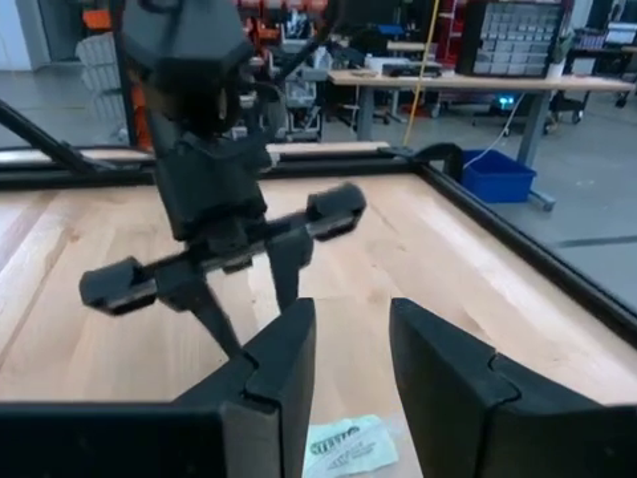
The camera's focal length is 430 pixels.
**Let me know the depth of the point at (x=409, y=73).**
About 235.3 centimeters from the camera.

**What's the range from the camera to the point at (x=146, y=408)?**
3.5 centimeters or so.

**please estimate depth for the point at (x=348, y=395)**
About 30.3 centimeters from the camera.

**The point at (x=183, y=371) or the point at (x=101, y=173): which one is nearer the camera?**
The point at (x=183, y=371) is closer to the camera.

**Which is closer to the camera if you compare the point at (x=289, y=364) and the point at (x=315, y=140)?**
The point at (x=289, y=364) is nearer the lens.

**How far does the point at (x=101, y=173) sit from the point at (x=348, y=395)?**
It's about 49.3 centimeters.

